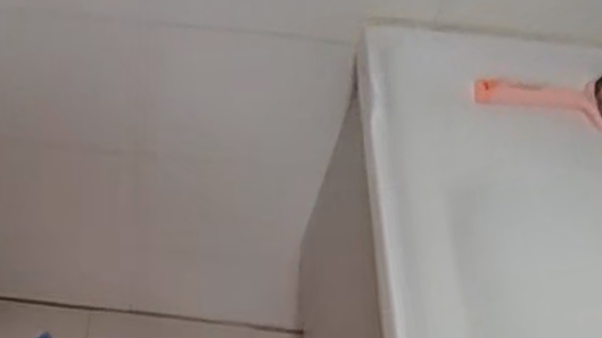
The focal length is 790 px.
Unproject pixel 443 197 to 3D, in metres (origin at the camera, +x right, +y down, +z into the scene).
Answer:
(0.144, 0.029, 0.874)

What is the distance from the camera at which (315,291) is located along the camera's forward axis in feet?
4.59

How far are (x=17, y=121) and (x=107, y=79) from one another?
0.532 feet

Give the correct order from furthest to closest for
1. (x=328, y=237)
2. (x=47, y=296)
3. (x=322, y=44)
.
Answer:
(x=47, y=296) → (x=328, y=237) → (x=322, y=44)

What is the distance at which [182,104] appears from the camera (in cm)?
108.5

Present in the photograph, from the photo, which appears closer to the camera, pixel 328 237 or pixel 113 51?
pixel 113 51

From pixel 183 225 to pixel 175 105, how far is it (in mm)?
244

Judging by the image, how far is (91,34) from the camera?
3.257 feet

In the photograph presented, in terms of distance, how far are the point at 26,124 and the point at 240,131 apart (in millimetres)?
311

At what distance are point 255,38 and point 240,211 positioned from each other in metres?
0.33

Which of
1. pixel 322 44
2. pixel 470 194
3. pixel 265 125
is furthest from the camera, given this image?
pixel 265 125

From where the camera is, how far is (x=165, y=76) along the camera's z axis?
3.444 ft

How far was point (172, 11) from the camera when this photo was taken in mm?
978

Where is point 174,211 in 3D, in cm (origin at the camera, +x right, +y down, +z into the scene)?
(-19.7, 6.6, 122.9)

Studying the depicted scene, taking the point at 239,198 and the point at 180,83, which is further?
the point at 239,198

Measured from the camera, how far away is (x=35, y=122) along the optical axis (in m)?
1.10

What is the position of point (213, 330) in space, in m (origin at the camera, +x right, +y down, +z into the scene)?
(-0.168, 0.304, 1.513)

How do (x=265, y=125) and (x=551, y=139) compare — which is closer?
(x=551, y=139)

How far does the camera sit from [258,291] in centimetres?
142.2

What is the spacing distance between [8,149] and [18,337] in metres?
0.47

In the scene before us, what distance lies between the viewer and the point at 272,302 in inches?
56.71

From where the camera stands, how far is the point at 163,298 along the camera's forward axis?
145.7 cm

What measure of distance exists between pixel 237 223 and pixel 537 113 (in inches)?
20.20
